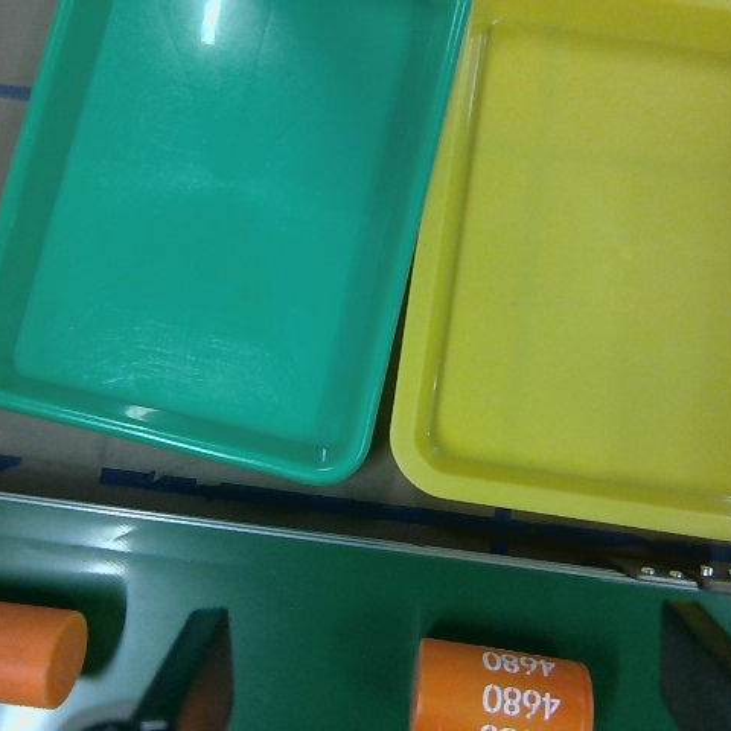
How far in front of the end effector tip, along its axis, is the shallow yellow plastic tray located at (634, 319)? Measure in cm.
approx. 28.6 centimeters
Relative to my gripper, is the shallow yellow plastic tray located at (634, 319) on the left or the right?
right
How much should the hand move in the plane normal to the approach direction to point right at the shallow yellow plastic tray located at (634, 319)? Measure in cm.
right 13.9 centimeters, up 5.5 centimeters
